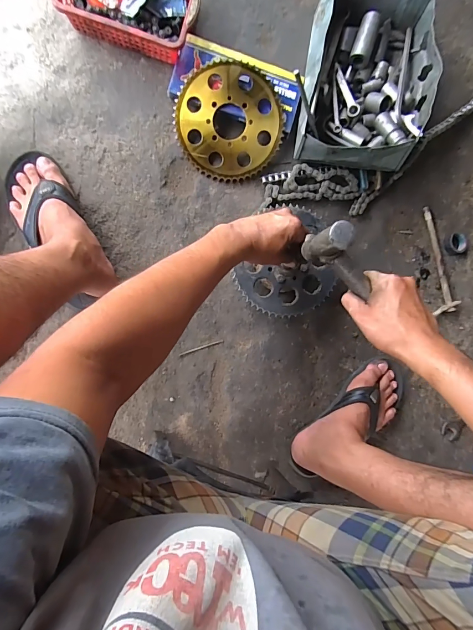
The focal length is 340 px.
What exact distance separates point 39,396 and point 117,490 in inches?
5.16

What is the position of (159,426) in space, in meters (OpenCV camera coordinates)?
(-0.150, 0.218, 0.666)

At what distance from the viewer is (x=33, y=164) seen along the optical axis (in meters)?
0.584

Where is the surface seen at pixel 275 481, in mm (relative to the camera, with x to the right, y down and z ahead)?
(76, 324, 662)

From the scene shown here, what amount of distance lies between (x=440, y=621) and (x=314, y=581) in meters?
0.164

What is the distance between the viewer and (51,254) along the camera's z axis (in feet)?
1.485

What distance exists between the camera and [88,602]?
174 mm

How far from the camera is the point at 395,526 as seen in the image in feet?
1.218

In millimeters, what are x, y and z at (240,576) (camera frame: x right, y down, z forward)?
(3, 162, 212)

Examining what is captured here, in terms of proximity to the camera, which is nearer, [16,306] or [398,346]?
[16,306]

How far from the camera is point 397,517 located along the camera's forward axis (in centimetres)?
38.6

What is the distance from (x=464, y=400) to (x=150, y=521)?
0.307 meters

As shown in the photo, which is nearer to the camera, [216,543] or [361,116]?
[216,543]

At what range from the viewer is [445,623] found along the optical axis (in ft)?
0.999

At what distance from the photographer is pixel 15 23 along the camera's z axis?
617 millimetres

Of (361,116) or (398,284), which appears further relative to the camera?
(361,116)

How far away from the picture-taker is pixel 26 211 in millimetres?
577

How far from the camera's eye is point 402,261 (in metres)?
0.722

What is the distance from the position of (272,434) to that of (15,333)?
525mm

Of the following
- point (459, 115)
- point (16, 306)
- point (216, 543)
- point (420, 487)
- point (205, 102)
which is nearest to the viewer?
point (216, 543)

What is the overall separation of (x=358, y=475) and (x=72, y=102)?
2.665ft

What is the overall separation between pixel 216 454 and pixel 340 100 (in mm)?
745

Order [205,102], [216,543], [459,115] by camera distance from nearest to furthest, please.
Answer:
1. [216,543]
2. [205,102]
3. [459,115]
